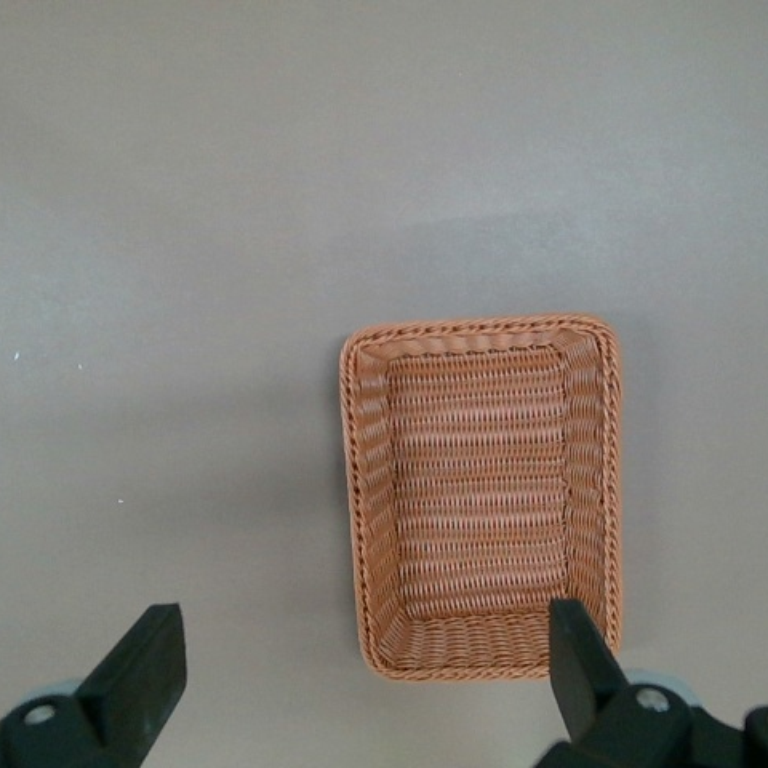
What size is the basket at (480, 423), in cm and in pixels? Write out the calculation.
Real span ≈ 33.2 cm
Edge pixels: (476, 320), (495, 676)
Span in pixels = √((495 - 476)² + (676 - 320)²) = 357 px
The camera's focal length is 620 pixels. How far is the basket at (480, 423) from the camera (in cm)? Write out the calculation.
Distance = focal length · real span / span in pixels = 620 · 33.2 / 357 = 57.7 cm
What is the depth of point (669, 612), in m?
0.628
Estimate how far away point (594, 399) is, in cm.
55.8
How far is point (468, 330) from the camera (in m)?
0.567
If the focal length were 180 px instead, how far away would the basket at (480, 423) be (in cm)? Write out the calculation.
Distance = focal length · real span / span in pixels = 180 · 33.2 / 357 = 16.7 cm
